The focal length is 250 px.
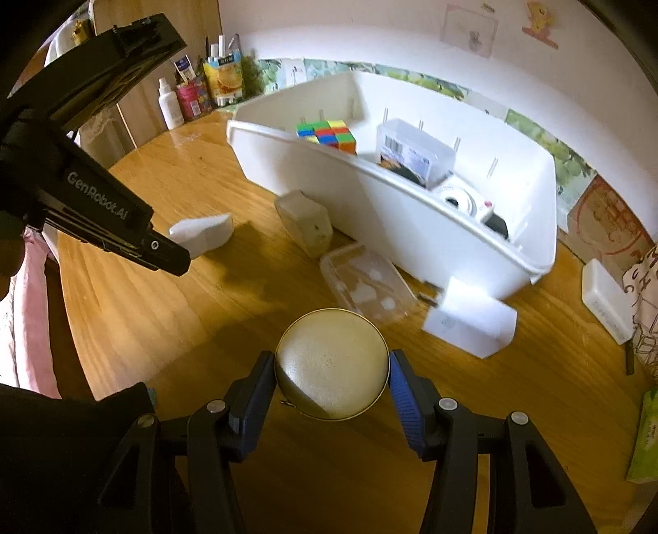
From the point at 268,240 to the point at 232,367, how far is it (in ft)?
0.377

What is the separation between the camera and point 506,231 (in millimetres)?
200

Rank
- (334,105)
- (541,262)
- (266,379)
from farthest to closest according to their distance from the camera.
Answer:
(334,105) > (541,262) > (266,379)

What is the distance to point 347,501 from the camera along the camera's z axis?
122mm

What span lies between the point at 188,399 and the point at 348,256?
0.170 m

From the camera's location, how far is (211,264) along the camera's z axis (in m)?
0.209

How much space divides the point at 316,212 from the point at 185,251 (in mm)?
95

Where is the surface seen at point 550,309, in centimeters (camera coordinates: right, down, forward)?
(21.7, 2.0, 18.4)

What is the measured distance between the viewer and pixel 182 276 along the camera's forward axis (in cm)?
20.4

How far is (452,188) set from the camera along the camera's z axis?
192 millimetres

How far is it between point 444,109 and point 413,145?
0.401 feet

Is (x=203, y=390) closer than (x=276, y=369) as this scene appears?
No

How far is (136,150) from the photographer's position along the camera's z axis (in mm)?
369

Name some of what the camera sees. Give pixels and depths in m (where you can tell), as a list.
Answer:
- white box (607,300)
- round gold tin (331,366): 0.105 m

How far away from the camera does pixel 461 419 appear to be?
64 millimetres

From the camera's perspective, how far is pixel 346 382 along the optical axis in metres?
0.103

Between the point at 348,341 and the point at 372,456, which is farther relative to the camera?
the point at 372,456

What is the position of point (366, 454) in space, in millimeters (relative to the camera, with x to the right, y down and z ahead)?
(21, 106, 138)
